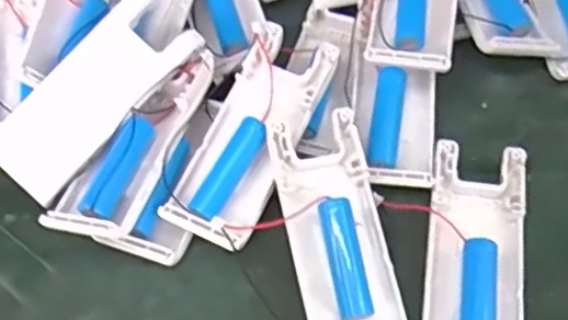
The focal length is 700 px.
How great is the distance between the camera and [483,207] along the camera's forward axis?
0.31 meters

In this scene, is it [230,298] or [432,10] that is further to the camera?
[432,10]

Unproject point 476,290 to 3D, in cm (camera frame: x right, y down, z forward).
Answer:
(7.8, 5.3, 28.4)

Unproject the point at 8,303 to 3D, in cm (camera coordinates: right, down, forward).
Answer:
(-12.0, 6.2, 30.1)

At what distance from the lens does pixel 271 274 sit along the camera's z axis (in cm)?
29.8

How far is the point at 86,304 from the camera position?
299 millimetres

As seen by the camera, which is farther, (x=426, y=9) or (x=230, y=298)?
(x=426, y=9)

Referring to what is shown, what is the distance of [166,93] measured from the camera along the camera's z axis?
0.33 m

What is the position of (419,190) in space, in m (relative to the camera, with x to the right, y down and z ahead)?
(0.061, 0.014, 0.315)

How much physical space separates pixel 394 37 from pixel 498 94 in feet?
0.20

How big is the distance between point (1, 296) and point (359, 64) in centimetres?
19.6

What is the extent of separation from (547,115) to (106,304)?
224 mm

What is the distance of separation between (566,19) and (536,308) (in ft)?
0.50

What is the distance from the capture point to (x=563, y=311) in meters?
0.29

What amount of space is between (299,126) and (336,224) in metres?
0.05

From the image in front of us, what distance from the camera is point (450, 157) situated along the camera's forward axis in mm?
317

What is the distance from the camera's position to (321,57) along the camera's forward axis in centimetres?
32.2

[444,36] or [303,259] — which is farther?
[444,36]

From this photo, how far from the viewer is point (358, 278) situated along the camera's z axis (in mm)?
281

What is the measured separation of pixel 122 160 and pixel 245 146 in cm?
5.4

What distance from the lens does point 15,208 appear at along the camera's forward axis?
32.4 cm
